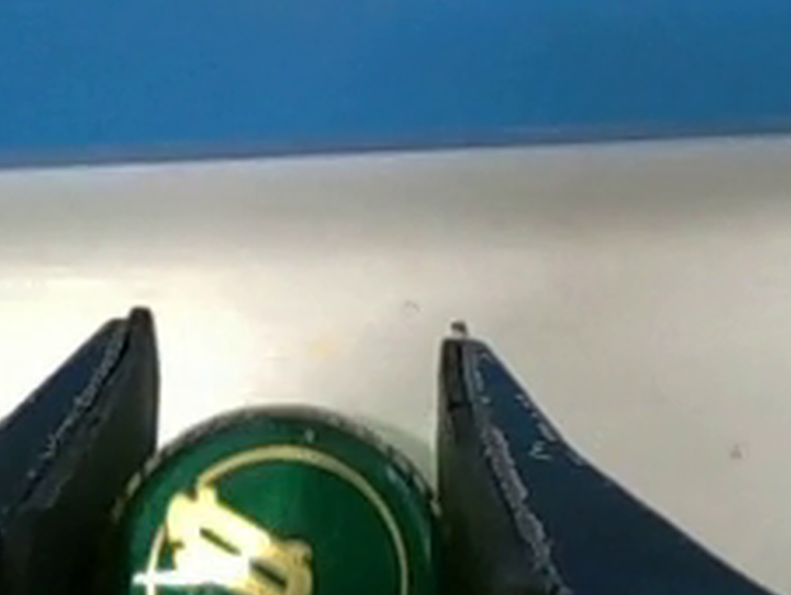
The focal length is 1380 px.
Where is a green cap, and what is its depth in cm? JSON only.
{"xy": [278, 533], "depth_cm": 10.1}
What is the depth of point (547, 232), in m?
0.328
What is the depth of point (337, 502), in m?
0.103
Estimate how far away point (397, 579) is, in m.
0.101
